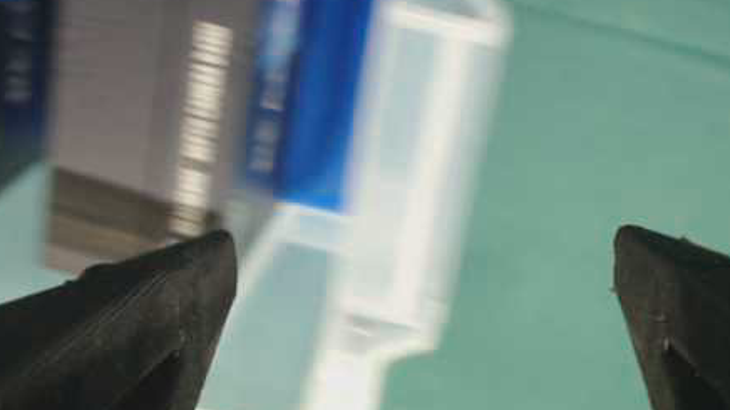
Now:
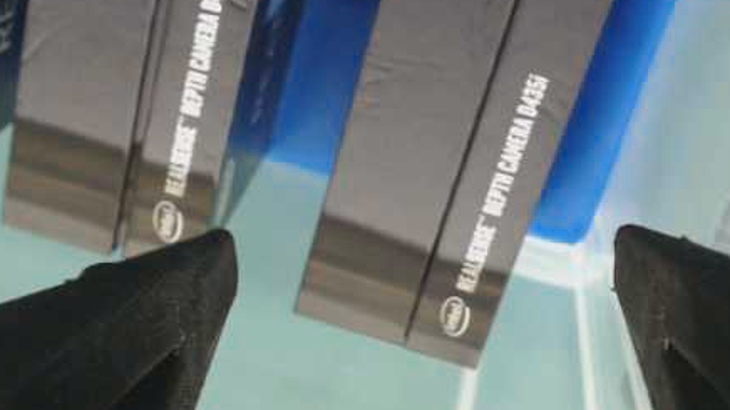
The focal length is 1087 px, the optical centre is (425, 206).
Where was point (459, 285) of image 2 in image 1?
[173, 226]
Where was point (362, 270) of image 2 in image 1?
[91, 219]
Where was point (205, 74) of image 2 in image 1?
out of view
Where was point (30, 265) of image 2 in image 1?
out of view
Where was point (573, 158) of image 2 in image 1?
[342, 125]
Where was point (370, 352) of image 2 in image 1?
hidden
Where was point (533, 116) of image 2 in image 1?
[220, 64]
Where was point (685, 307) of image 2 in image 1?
on the gripper
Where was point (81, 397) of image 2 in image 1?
on the gripper
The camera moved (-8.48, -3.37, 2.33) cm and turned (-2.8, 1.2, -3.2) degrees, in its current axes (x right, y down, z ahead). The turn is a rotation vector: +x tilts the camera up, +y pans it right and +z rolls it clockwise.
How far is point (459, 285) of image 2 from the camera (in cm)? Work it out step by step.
Match in image 1: (173, 226)
Lens distortion: small
Without the rotation = (173, 226) rotated by (2.8, -1.2, 3.2) degrees = (149, 158)
Shift in x = 149 - 459 = -310 px
Pixels from centre = 149 - 425 = -276 px
Depth = (focal length * move right - pixels from centre * move ahead) / shift = (1087 * (-8.48) - (-276) * 2.33) / (-310) = (-9217.76 - (-643.08)) / (-310) = -8574.68 / (-310) = 27.7 cm
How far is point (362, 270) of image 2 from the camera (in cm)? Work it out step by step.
Match in image 1: (91, 219)
Lens distortion: small
Without the rotation = (91, 219) rotated by (2.8, -1.2, 3.2) degrees = (67, 146)
Shift in x = 67 - 362 = -295 px
Pixels from centre = 67 - 425 = -358 px
Depth = (focal length * move right - pixels from centre * move ahead) / shift = (1087 * (-8.48) - (-358) * 2.33) / (-295) = (-9217.76 - (-834.14)) / (-295) = -8383.62 / (-295) = 28.4 cm
